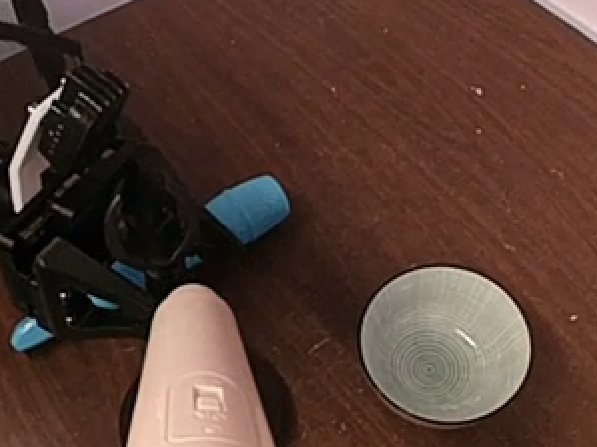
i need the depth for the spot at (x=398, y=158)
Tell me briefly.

The spot at (x=398, y=158) is at a depth of 588 millimeters.

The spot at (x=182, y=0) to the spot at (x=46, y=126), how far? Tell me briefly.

Going straight from the spot at (x=182, y=0) to the spot at (x=46, y=126) covers 511 millimeters.

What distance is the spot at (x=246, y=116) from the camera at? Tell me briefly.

From where the picture was taken, the spot at (x=246, y=116) is about 625 millimeters away.

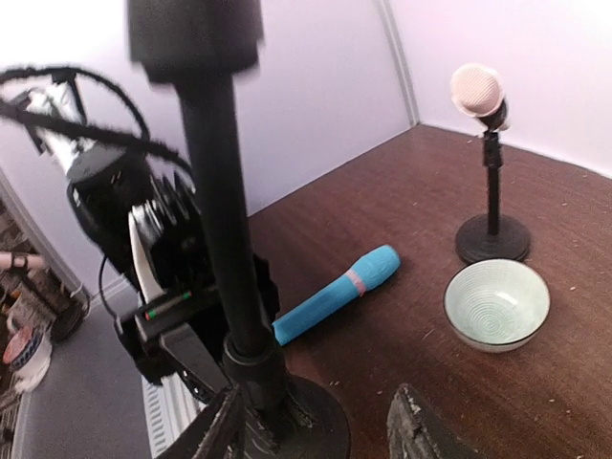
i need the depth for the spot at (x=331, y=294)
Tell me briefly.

The spot at (x=331, y=294) is at a depth of 409 millimeters.

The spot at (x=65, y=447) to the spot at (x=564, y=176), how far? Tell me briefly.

Going straight from the spot at (x=65, y=447) to the spot at (x=564, y=176) covers 970 millimeters.

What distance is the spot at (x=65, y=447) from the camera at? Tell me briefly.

From where the picture was taken, the spot at (x=65, y=447) is about 326 millimeters away.

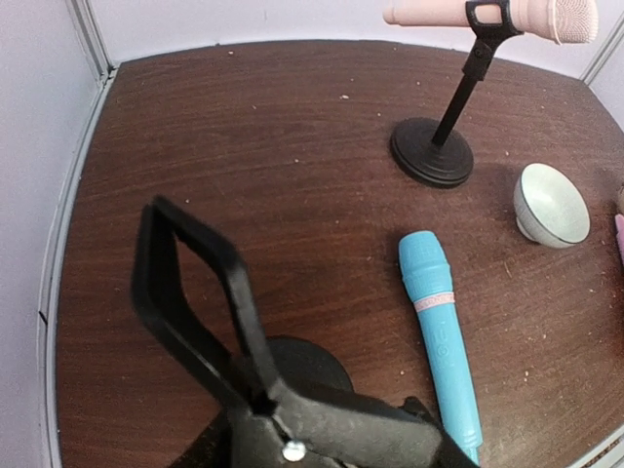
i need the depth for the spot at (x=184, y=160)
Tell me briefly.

The spot at (x=184, y=160) is at a depth of 353 millimeters.

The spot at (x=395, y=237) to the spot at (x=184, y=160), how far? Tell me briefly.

Going straight from the spot at (x=395, y=237) to the spot at (x=184, y=160) covers 254 millimeters.

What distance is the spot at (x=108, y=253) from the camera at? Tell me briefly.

From where the picture was taken, the spot at (x=108, y=253) is about 293 millimeters away.

